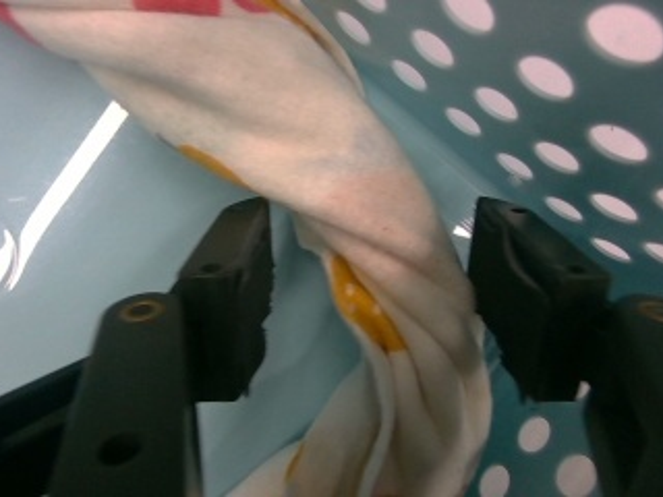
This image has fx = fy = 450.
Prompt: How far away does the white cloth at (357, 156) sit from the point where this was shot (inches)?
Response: Approx. 3.2in

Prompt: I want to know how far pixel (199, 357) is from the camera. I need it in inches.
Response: Approx. 2.9in

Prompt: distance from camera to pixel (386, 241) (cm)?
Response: Approx. 8.2cm

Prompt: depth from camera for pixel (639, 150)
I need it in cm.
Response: Approx. 6.6cm

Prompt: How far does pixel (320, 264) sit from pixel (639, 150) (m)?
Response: Approx. 0.073m

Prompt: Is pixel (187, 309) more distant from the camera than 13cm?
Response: No

